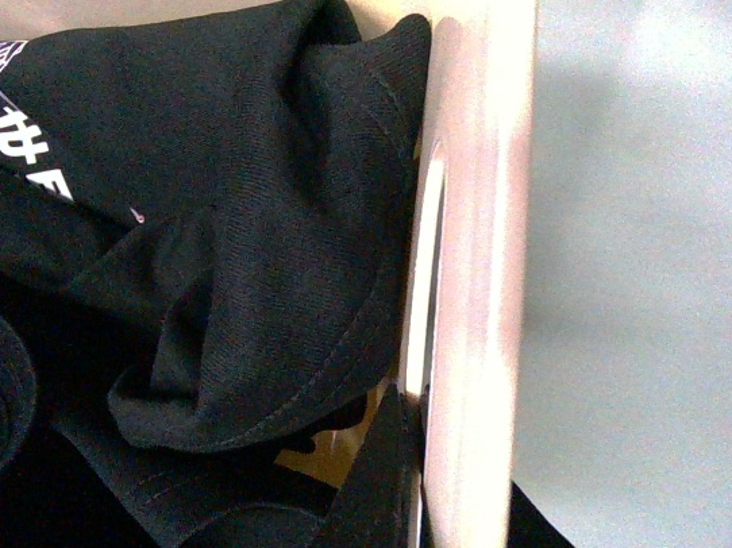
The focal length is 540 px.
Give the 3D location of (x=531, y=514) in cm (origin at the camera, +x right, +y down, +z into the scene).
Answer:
(2.1, 3.0, 6.8)

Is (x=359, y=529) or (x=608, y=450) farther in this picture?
(x=608, y=450)

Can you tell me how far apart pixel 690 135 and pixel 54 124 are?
380mm

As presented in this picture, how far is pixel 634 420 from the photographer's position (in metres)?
0.34

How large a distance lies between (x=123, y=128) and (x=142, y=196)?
28 millimetres

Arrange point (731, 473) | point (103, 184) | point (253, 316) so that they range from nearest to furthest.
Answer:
point (253, 316)
point (103, 184)
point (731, 473)

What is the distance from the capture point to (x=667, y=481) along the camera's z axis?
335 millimetres

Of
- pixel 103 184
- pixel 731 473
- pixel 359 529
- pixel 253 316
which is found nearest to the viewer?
pixel 359 529

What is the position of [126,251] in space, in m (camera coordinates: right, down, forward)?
(-0.089, -0.008, 0.196)

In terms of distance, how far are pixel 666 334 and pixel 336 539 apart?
1.138 feet

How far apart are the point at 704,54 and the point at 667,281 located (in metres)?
0.16

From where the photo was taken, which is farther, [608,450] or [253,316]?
[608,450]

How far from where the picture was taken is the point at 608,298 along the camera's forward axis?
0.35m

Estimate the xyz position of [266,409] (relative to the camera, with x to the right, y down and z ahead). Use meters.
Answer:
(-0.019, 0.027, 0.104)

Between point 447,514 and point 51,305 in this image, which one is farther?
point 51,305

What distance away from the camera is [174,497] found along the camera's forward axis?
0.13 meters

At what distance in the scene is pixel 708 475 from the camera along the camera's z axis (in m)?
0.34

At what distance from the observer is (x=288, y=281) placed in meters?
0.10

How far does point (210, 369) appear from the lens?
103 mm

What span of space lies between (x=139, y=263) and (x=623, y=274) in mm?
297

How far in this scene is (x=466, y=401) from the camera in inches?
2.64

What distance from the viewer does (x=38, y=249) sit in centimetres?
20.9

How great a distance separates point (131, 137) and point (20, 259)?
0.08m
